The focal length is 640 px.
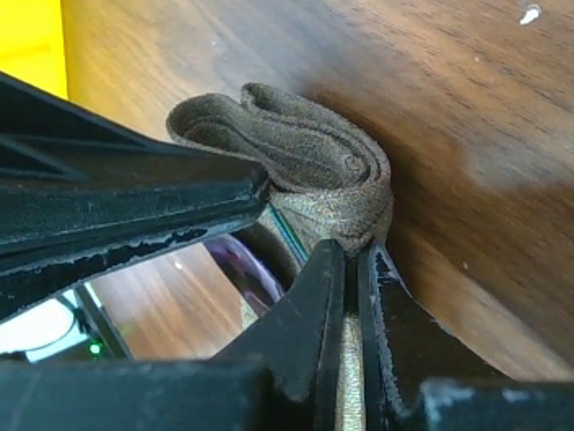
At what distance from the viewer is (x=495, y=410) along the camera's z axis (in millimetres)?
32

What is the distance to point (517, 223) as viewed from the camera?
0.126 m

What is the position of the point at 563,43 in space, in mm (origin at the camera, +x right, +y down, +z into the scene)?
(46, -29, 101)

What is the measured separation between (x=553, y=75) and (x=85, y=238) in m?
0.093

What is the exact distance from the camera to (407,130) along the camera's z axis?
146 millimetres

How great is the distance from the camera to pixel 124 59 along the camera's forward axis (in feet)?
1.031

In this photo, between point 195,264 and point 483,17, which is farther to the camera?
point 195,264

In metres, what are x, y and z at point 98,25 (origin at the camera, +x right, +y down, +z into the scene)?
(-0.095, -0.097, 0.332)

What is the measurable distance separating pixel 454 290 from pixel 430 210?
2.0cm

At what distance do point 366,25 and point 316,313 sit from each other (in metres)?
0.076

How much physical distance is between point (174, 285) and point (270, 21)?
0.761 feet

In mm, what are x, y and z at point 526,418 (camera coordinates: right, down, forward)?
(12, 10, 32)

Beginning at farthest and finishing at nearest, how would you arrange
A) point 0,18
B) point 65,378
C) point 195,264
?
point 0,18, point 195,264, point 65,378

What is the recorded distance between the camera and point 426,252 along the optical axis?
0.157m

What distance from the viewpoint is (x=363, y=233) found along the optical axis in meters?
0.141

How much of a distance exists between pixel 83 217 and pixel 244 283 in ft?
0.273

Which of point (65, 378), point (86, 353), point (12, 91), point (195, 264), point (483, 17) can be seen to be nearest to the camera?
point (65, 378)

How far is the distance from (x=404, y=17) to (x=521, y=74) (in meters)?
0.032

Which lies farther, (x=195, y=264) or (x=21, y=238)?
(x=195, y=264)

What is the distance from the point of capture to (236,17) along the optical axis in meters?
0.198

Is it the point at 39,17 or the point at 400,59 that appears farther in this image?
the point at 39,17

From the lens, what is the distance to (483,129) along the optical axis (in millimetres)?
125

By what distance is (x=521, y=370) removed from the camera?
5.58 inches
